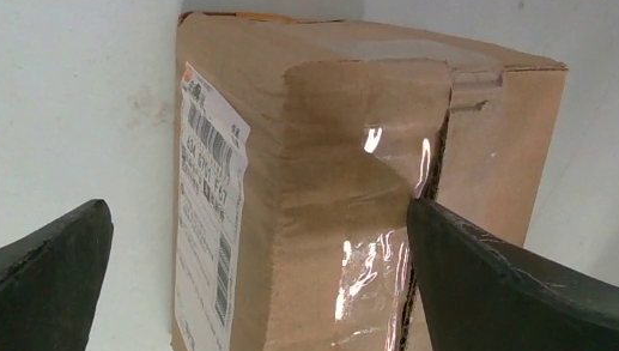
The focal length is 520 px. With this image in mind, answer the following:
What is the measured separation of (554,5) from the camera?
31.4 centimetres

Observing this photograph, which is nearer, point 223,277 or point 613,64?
point 223,277

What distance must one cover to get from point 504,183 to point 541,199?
0.775 ft

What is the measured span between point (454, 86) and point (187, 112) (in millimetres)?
102

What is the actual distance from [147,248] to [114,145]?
2.24 inches

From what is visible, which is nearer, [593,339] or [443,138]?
[593,339]

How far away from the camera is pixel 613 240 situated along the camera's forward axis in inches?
17.35

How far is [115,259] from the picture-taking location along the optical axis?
24.5 centimetres

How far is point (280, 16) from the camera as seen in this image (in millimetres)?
237

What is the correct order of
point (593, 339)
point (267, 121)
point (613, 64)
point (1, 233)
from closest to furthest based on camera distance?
point (593, 339) < point (267, 121) < point (1, 233) < point (613, 64)

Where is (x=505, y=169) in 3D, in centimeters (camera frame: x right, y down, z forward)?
(6.0, -0.2, 16.3)

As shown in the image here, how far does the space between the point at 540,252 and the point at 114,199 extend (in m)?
0.314

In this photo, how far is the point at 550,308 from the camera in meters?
0.079

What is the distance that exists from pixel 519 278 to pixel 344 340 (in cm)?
7.8

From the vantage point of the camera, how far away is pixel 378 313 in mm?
159

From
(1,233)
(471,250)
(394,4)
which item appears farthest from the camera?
(394,4)

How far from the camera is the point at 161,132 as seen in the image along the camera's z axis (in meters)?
0.232

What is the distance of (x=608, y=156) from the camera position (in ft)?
1.296

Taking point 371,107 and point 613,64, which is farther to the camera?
point 613,64

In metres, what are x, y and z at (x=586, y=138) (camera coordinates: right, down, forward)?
(0.193, -0.027, 0.375)

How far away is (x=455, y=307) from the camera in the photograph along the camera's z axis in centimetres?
11.6

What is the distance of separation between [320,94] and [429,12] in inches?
6.97

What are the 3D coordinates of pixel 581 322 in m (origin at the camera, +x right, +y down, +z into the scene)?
(0.036, 0.019, 0.072)
